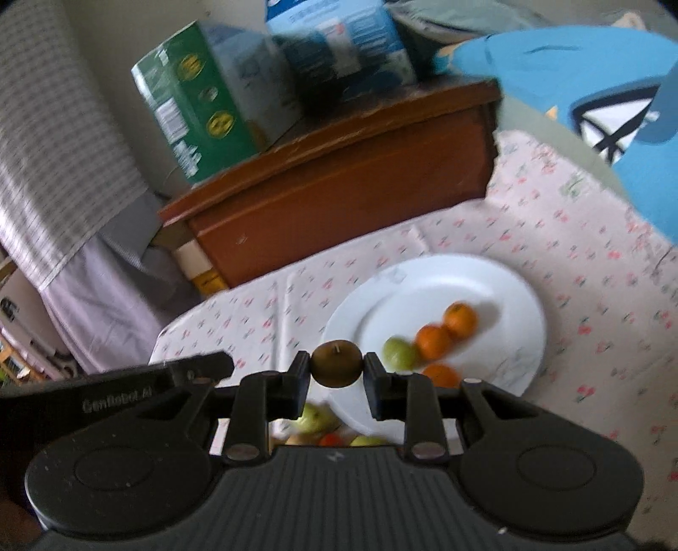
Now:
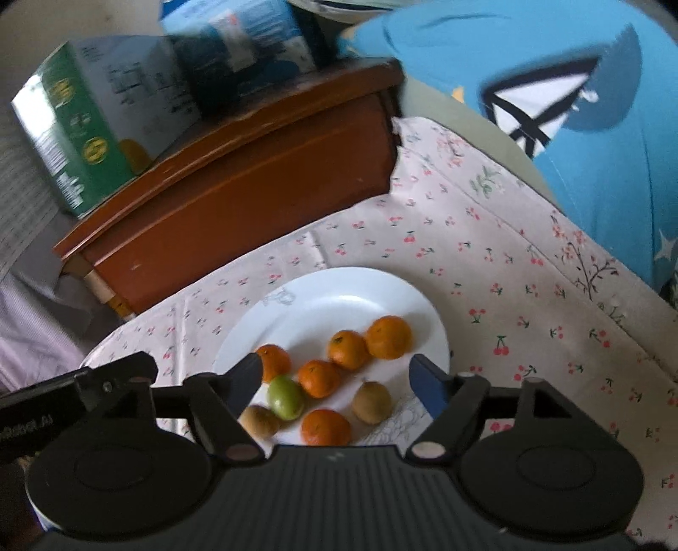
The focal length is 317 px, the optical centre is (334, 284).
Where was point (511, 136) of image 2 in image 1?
[594, 148]
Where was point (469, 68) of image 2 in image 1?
[562, 90]
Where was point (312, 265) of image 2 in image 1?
[418, 253]
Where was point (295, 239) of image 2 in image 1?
[401, 230]
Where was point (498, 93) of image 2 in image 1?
[586, 113]
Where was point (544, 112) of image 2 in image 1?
[620, 129]
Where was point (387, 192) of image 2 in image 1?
[484, 196]
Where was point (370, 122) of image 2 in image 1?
[472, 132]
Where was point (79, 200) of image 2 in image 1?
[194, 170]
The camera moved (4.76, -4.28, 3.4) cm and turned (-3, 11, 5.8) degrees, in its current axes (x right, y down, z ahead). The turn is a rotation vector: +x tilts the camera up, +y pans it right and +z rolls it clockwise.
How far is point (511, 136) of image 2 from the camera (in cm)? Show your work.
Match in image 1: (594, 148)
Lens distortion: too large to triangulate
Depth by eye ≈ 17.2 cm
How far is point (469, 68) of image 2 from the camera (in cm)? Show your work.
Match in image 1: (562, 90)
Lens distortion: too large to triangulate
Depth by eye ≈ 17.6 cm
